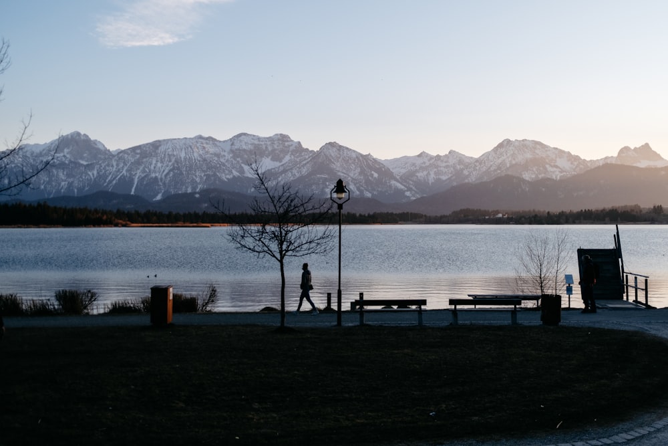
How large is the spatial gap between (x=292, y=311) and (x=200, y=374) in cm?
1437

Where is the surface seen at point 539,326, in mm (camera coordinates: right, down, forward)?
(6204, 3127, 19984)

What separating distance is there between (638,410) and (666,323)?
11.1 meters

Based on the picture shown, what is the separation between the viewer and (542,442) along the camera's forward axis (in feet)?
32.2

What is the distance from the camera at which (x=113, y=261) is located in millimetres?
74625

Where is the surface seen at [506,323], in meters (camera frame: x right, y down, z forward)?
(5.64, 3.27, 21.62)

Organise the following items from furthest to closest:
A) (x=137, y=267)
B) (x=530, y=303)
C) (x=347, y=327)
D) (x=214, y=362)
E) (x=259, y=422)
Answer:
(x=137, y=267), (x=530, y=303), (x=347, y=327), (x=214, y=362), (x=259, y=422)

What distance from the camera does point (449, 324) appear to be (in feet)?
68.5

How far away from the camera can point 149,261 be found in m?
75.2

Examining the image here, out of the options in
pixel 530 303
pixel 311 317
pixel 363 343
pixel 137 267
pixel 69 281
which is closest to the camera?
pixel 363 343

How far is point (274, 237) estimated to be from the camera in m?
20.0

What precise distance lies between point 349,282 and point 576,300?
18.2 metres

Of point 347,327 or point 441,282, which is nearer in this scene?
point 347,327

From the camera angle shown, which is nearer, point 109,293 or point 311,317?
point 311,317

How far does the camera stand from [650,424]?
1067 cm

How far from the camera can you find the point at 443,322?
21828 millimetres

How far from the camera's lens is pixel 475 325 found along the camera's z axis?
20234 mm

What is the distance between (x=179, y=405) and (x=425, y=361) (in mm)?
5644

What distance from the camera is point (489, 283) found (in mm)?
50250

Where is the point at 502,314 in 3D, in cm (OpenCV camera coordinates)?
(615, 334, 2412)

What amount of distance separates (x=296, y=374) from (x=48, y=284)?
41.9 meters

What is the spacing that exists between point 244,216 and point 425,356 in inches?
817
